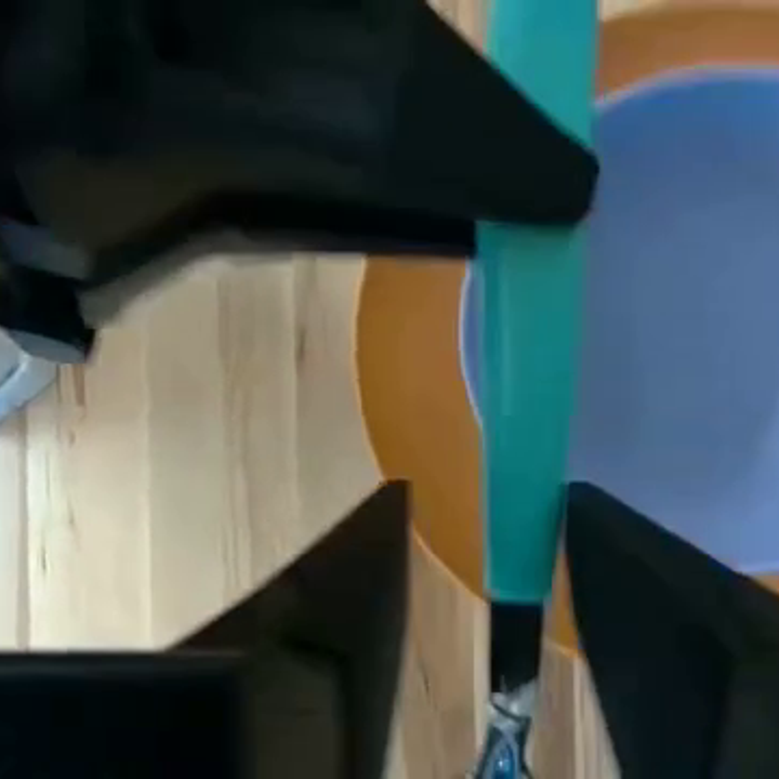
fingertips—the teal handle distance, in inches?
0.9 in
